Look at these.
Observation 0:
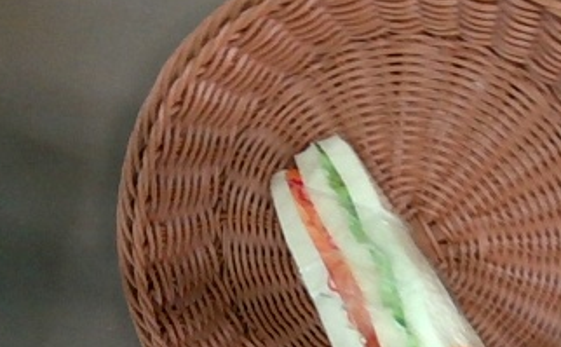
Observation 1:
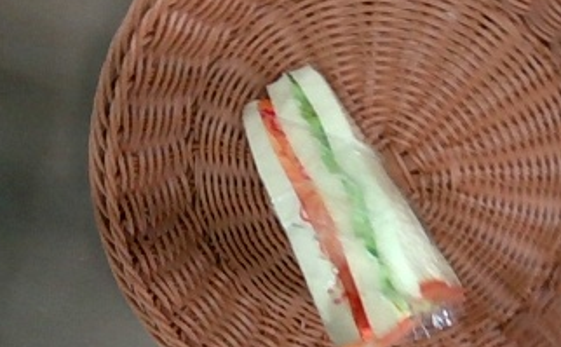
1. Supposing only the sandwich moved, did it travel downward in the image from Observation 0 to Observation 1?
no
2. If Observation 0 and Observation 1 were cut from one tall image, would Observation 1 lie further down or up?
down
